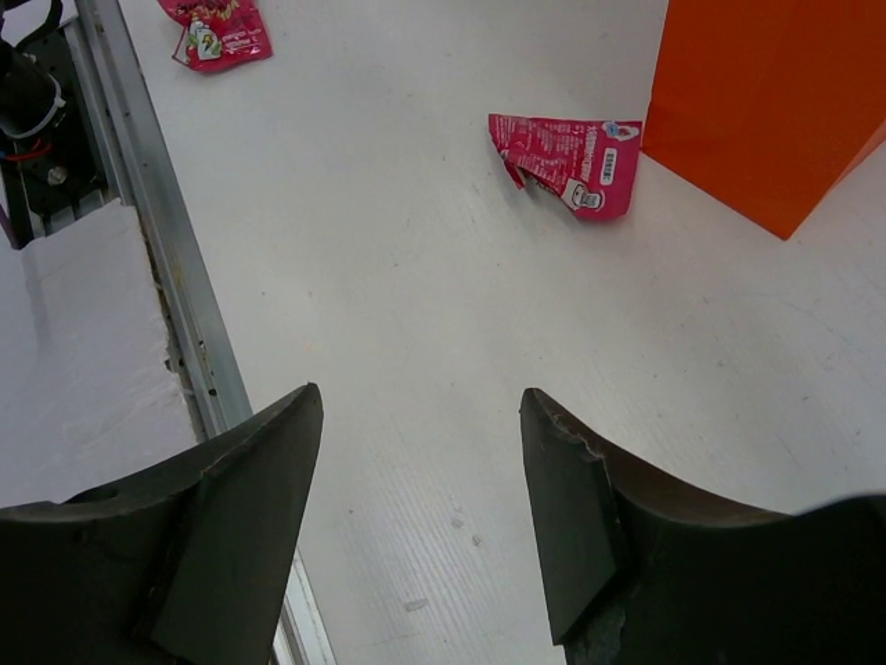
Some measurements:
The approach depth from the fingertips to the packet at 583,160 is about 24.9 centimetres.
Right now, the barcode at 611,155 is 28.9 centimetres from the gripper tips.
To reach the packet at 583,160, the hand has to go right.
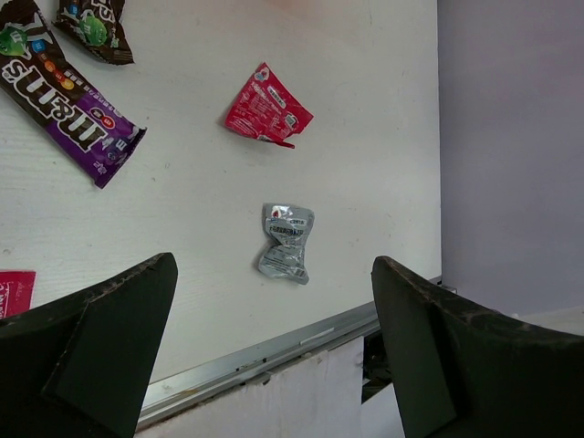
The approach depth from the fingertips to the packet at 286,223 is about 19.2 centimetres.
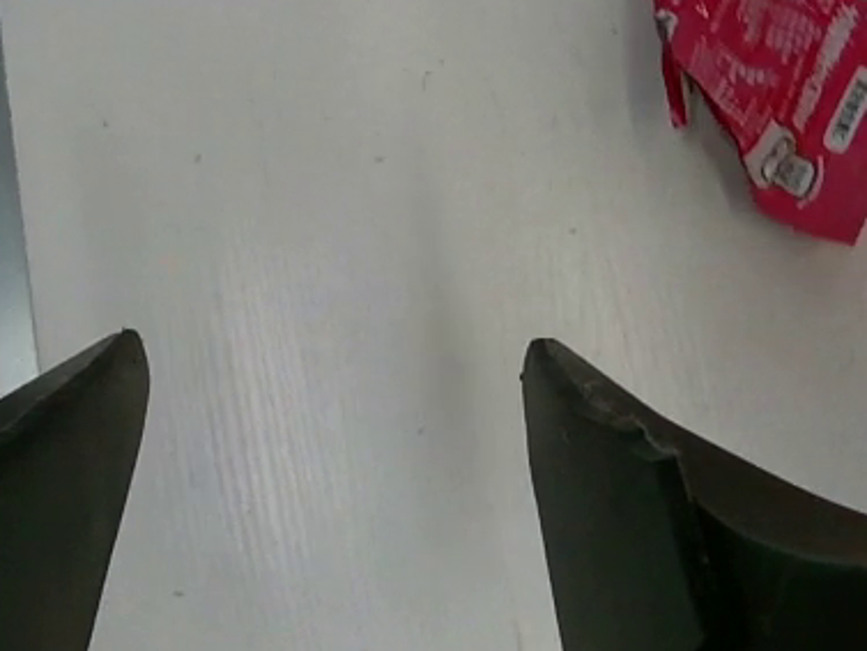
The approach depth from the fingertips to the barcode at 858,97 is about 15.1 centimetres.
